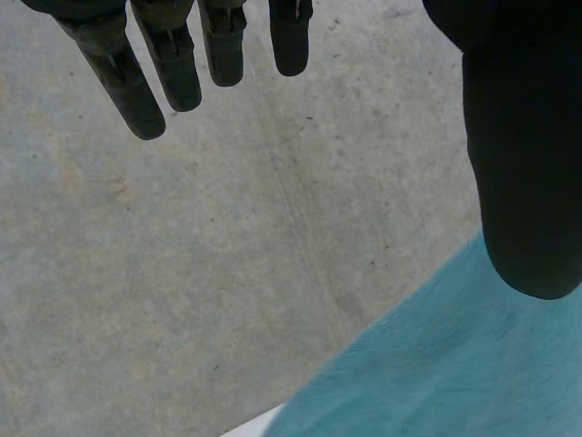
How far off is the grey wall @ (180, 262) from whoever took this picture?
A) 35 inches
B) 24 inches
B

Need depth of the point at (8, 298) from the camera.
A) 22 inches
B) 11 inches
A

If you measured straight from the grey wall @ (180, 262) to the point at (109, 283) with a ruler, what would you get?
A) 8 inches
B) 2 inches
C) 16 inches
D) 4 inches
D

which of the point at (375, 238) and the point at (109, 283) does the camera see from farther away
A) the point at (375, 238)
B) the point at (109, 283)
A

Please verify whether the lens is less than 10 inches from the point at (68, 398).
A) No
B) Yes
A

I need to know: is the point at (215, 371) over 40 inches from the camera?
A) Yes
B) No
B

